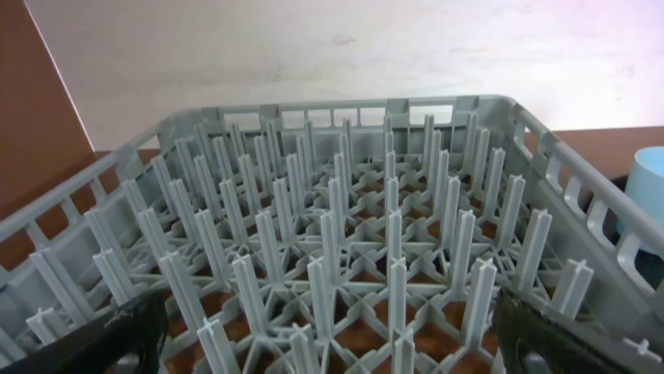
**What's farther from the viewpoint: pixel [563, 84] or pixel [200, 245]?**
pixel [563, 84]

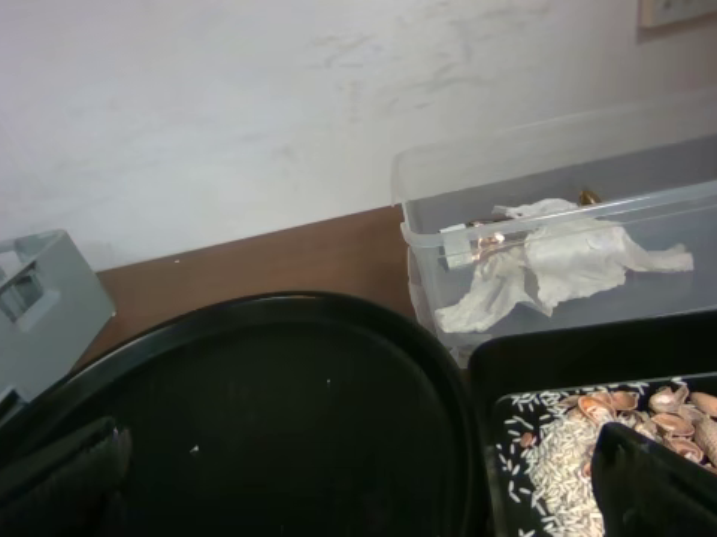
**What's farther from the viewpoint: pixel [317, 240] or pixel [629, 504]?**
pixel [317, 240]

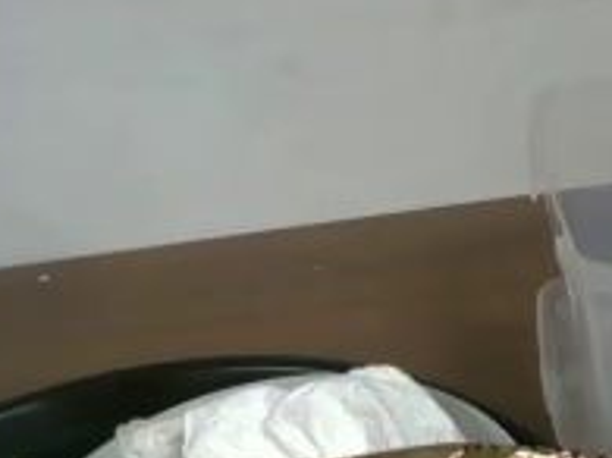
**What's farther from the viewpoint: pixel [381, 321] or pixel [437, 95]?**
pixel [437, 95]

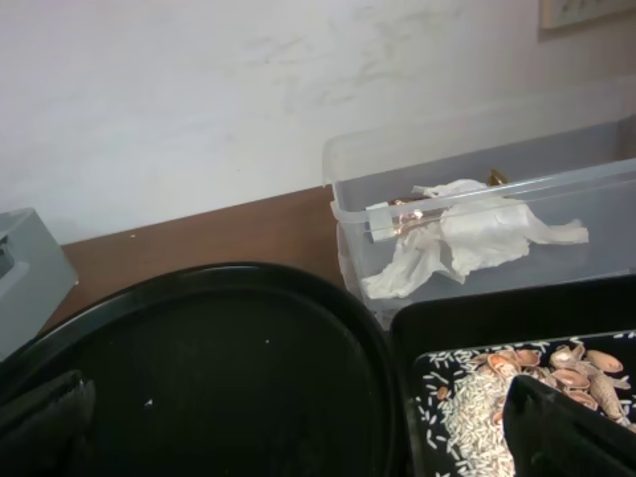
**What's farther from the viewpoint: pixel [583, 215] or pixel [349, 21]?**
pixel [349, 21]

